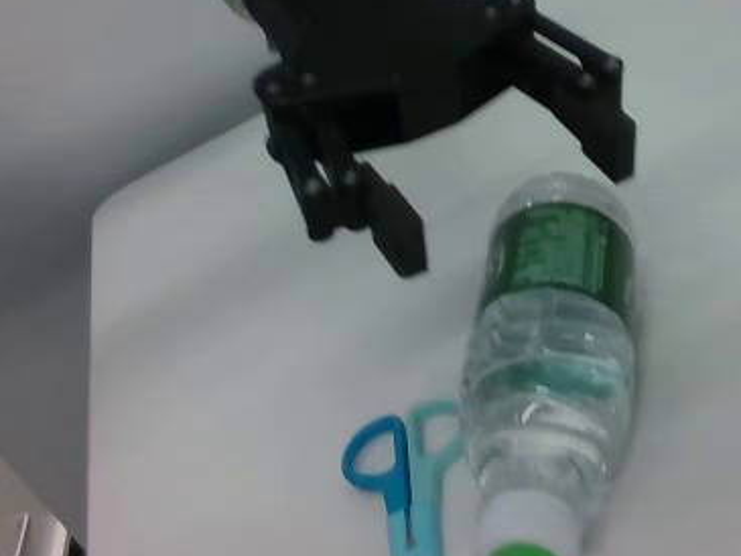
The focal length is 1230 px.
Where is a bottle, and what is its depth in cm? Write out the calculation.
Position in the image: (547, 400)
Edge pixels: (463, 388), (634, 388)
Size in the image = 634 − 463 = 171 px
Physical size ≈ 5.8 cm
Depth = focal length × physical size / size in the image = 1230 × 5.8 / 171 = 41.7 cm
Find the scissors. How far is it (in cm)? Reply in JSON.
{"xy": [411, 483], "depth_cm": 45.8}
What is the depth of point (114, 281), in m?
0.72
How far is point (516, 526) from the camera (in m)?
0.36
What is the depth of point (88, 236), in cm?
85.7
